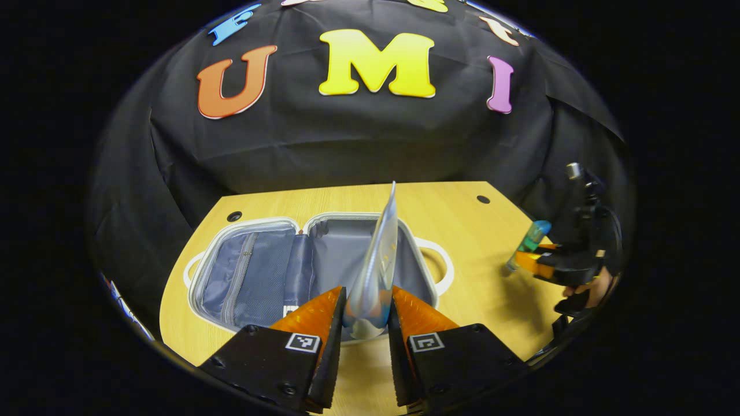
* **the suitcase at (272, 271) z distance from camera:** 259 millimeters
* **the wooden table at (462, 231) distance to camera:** 423 millimeters
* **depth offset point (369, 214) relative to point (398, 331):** 305 millimeters
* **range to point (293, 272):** 246 millimeters
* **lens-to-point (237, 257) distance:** 272 millimeters
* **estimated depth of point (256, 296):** 213 millimeters
